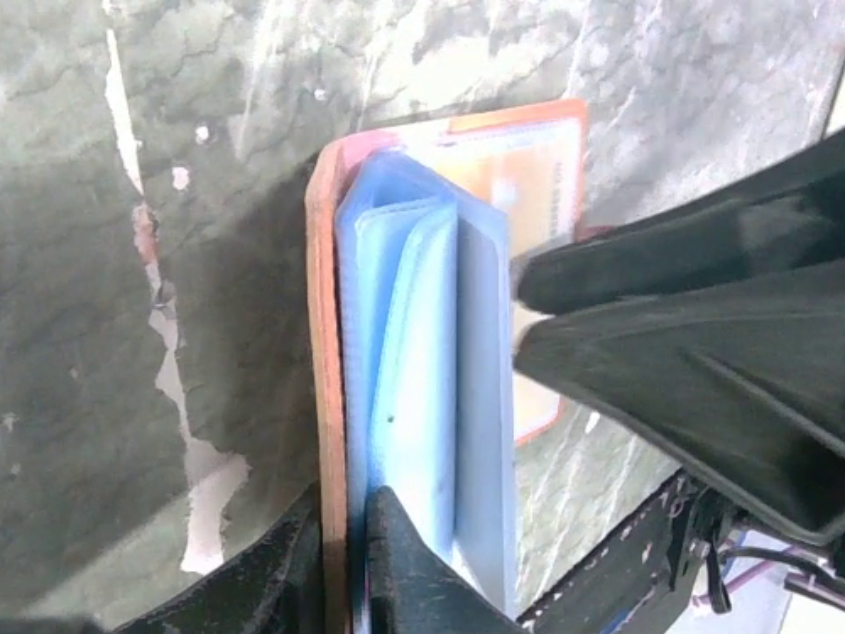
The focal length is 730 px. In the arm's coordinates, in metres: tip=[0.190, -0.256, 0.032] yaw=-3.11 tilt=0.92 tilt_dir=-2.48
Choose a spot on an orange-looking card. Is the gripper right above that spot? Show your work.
Orange-looking card: at (509, 153)
Going straight down, the gripper lands at: (261, 451)
Offset right in the image ~ 0.079 m
Offset up in the image ~ 0.063 m
Image right, in the arm's axes = (cos(yaw), sin(yaw)) = (cos(-3.11), sin(-3.11)) = (-1.000, -0.032)
Image up, in the arm's axes = (-sin(yaw), cos(yaw)) = (0.032, -1.000)
Move = offset right * image right + offset up * image up = 0.079 * (-1.000, -0.032) + 0.063 * (0.032, -1.000) = (-0.077, -0.066) m
Goal = tip + move = (0.190, -0.256) + (-0.077, -0.066) = (0.113, -0.322) m
Length of the move = sqrt((-0.077)**2 + (-0.066)**2) = 0.101 m
Lined up (within 0.02 m)? 0.101 >= 0.02, so no
